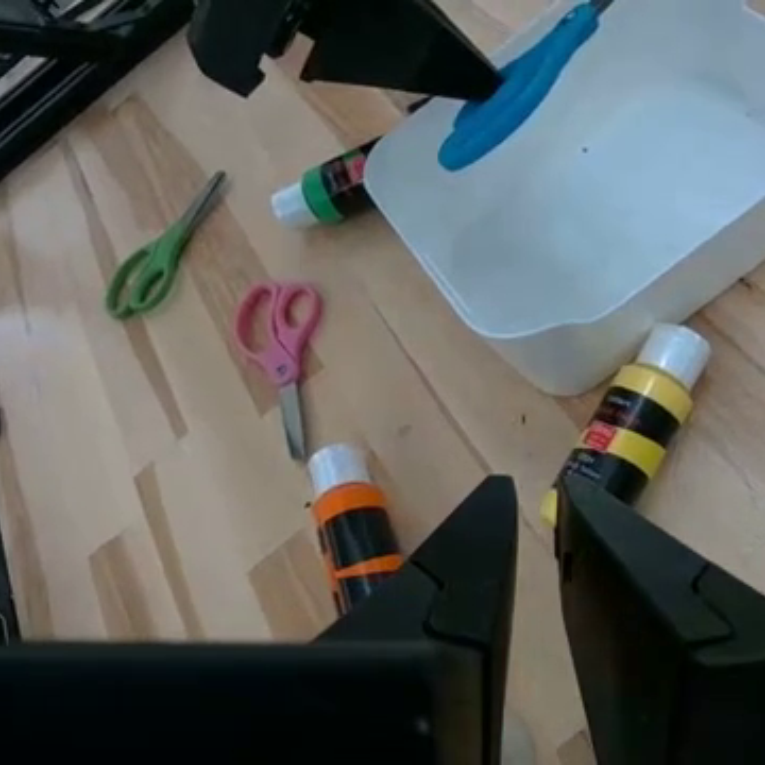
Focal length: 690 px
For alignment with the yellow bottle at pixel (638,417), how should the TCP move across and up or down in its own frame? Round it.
6 cm to the right, then 5 cm down.
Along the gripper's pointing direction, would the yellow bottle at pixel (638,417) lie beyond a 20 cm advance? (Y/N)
N.
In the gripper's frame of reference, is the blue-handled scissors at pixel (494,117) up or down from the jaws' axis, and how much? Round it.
6 cm up.
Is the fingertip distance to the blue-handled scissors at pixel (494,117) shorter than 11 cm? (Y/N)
N.
